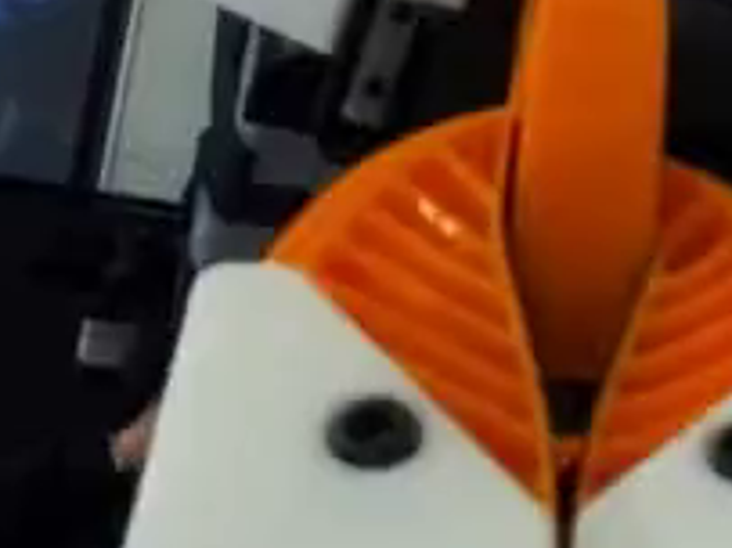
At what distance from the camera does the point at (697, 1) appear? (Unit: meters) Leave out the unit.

0.471

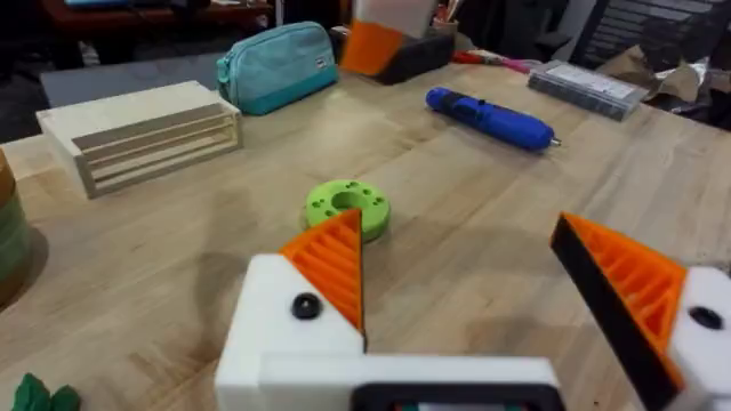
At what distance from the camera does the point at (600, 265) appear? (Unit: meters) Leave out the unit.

0.153

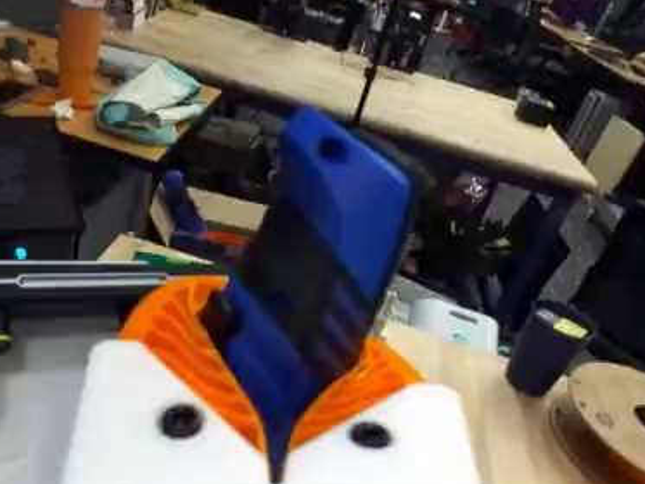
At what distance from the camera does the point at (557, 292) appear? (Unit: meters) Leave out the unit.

3.171

